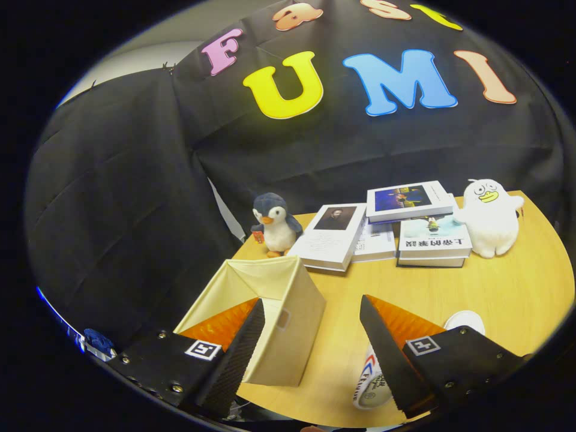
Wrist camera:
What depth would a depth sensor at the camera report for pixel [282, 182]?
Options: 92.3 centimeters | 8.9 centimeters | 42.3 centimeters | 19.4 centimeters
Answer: 92.3 centimeters
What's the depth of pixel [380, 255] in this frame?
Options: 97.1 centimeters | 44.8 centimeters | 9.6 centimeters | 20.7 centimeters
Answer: 44.8 centimeters
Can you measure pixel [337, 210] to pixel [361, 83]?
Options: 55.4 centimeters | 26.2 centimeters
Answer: 55.4 centimeters
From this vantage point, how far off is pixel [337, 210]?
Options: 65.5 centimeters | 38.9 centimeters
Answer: 65.5 centimeters
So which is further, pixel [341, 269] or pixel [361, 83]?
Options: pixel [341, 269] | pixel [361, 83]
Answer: pixel [361, 83]
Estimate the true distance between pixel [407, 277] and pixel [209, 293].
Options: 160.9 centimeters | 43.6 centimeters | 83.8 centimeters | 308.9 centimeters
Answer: 43.6 centimeters
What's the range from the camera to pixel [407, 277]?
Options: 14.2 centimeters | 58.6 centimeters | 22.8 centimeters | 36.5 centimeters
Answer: 36.5 centimeters
